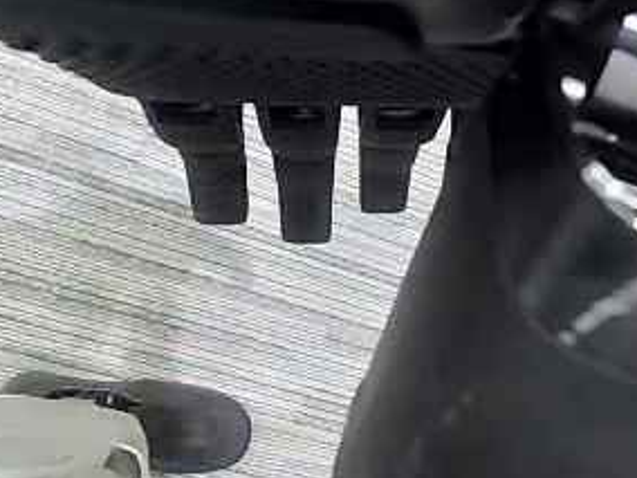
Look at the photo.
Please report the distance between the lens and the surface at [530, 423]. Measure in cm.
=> About 7.1 cm.
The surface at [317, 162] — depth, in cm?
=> Roughly 16.0 cm.
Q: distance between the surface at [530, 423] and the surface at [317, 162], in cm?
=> About 9.9 cm, straight-line.
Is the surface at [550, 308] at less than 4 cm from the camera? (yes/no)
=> No
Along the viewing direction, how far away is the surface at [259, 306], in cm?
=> Depth: 64.6 cm.
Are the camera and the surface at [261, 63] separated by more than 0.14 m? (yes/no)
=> No
